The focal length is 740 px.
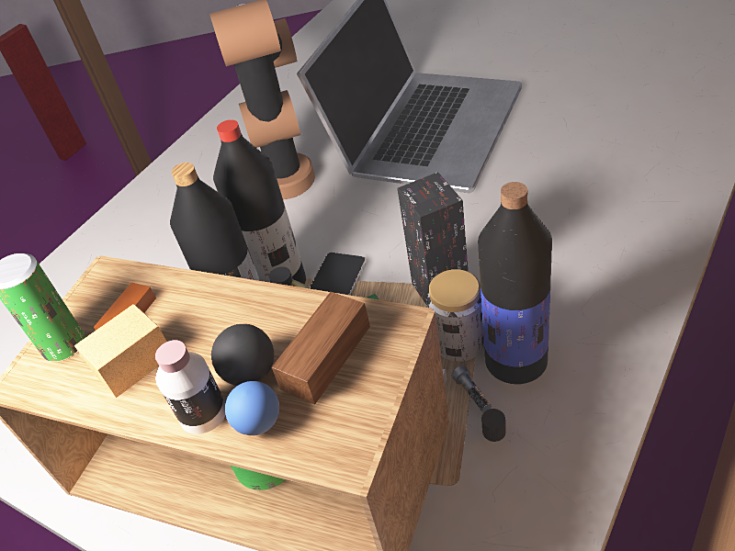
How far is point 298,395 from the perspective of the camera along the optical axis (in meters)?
0.784

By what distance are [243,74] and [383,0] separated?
45.2 cm

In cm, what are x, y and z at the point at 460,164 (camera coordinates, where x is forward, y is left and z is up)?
(136.8, -17.1, 20.3)

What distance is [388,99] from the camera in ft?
4.967

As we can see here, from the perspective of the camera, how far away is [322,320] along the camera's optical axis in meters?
0.804

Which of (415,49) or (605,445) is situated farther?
(415,49)

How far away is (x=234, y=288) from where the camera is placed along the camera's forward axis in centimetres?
91.8

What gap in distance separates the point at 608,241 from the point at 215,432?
721 mm

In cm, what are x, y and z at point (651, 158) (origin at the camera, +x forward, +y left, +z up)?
(131.9, -50.4, 20.8)

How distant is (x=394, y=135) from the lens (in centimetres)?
146.2

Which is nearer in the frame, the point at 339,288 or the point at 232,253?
the point at 232,253

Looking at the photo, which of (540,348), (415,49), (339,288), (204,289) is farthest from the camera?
(415,49)

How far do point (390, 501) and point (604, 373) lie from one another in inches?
15.80

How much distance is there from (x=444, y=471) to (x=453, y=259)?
30.2 centimetres

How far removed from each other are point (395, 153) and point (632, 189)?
435mm

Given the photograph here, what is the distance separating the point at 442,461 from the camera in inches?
37.89

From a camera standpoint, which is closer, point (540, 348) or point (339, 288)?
point (540, 348)

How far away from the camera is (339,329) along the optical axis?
79.2 cm

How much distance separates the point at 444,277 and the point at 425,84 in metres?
0.691

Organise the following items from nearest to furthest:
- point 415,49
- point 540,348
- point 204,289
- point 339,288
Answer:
point 204,289 → point 540,348 → point 339,288 → point 415,49

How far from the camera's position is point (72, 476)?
39.60 inches

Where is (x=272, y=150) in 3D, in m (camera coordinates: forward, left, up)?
(1.336, 0.171, 0.225)

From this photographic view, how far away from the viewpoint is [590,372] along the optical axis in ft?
3.366
